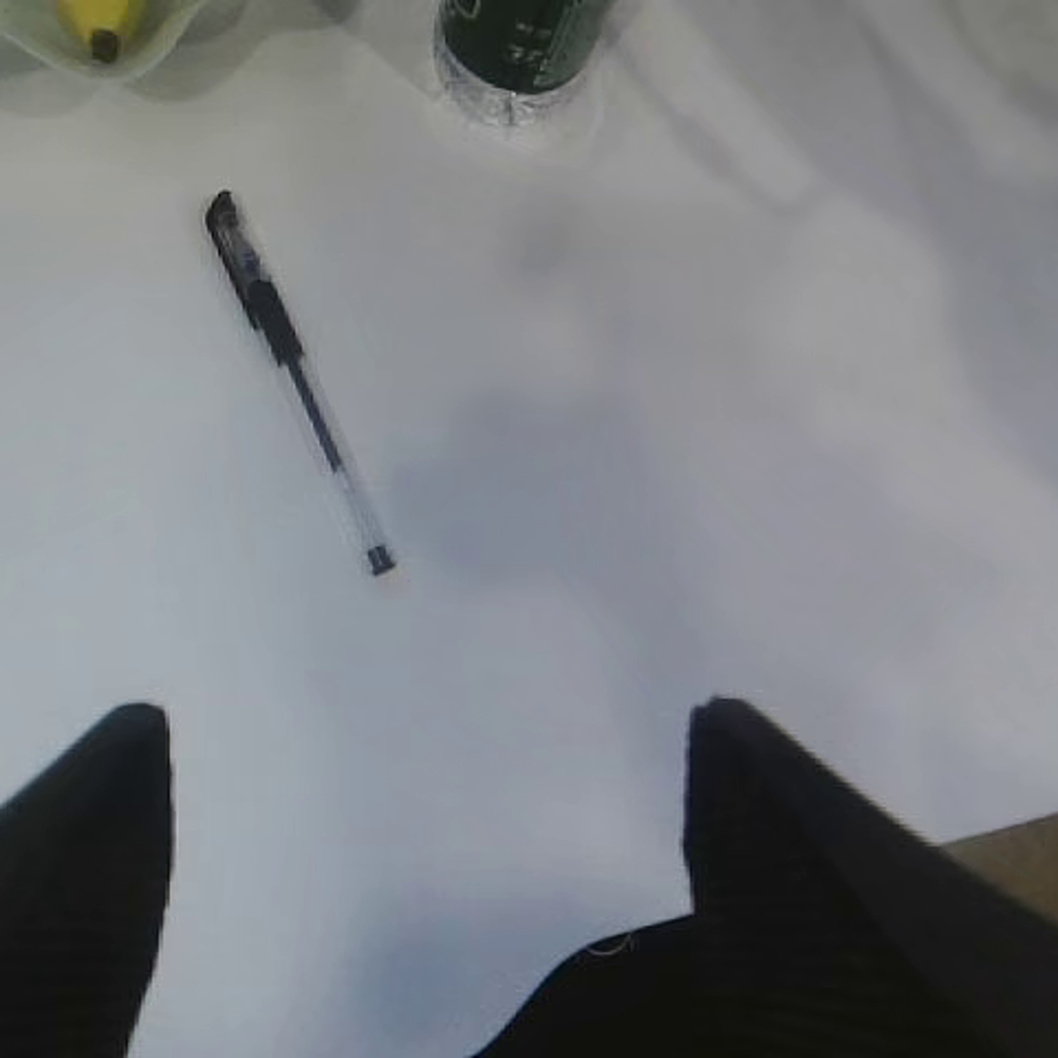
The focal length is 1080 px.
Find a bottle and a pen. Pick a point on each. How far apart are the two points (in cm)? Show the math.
Bottle: at (510, 56), depth ≈ 38.3 cm
Pen: at (250, 281), depth ≈ 38.9 cm
Gap in the image plane ≈ 12.1 cm
Depth gap = 38.9 − 38.3 = 0.6 cm
Distance = √(gap in the image plane² + depth gap²) = √(12.1² + 0.6²) = 12.1 cm
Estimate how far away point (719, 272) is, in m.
0.426
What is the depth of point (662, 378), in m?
0.411
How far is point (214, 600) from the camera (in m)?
0.364
